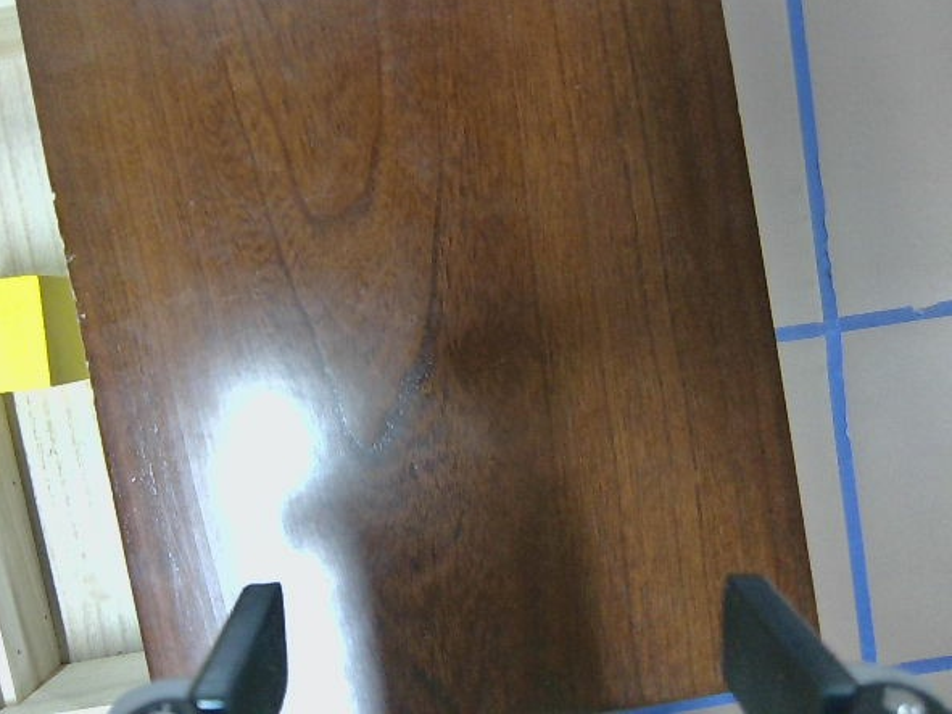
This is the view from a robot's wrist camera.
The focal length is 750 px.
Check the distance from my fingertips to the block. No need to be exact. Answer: The gap is 28 cm.
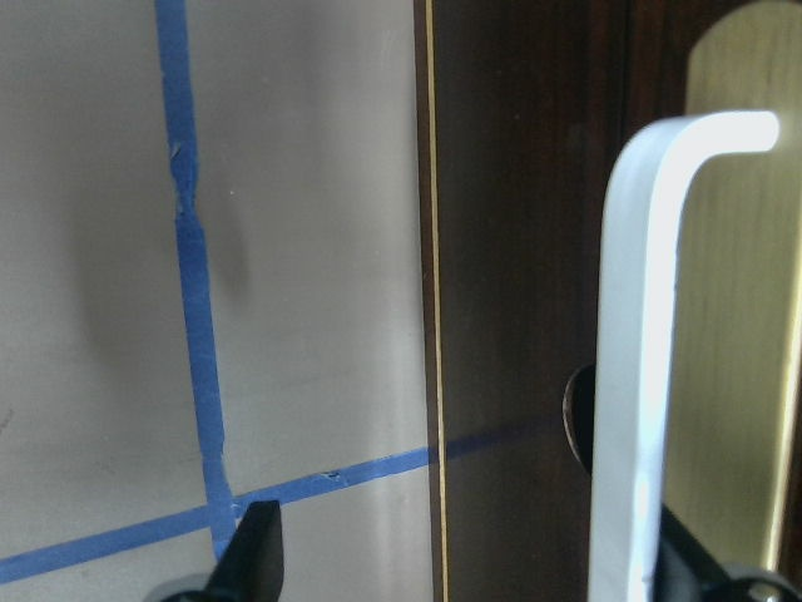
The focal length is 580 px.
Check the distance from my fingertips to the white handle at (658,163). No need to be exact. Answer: The gap is 10 cm.
